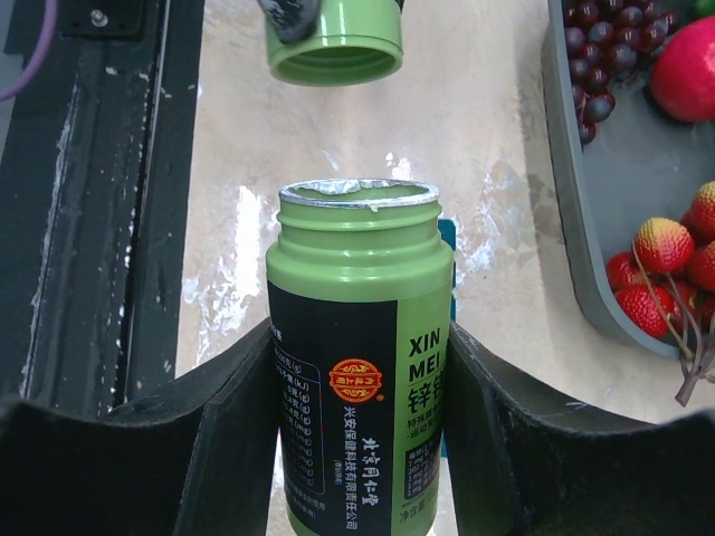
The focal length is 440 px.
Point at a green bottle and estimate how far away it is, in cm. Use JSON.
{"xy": [359, 262], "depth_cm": 9.5}
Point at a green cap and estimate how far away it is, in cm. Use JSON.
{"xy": [365, 34], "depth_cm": 13.7}
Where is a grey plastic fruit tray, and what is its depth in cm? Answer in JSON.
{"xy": [646, 162], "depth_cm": 38.3}
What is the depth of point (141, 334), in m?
0.33
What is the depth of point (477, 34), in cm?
41.9
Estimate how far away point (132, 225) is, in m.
0.35
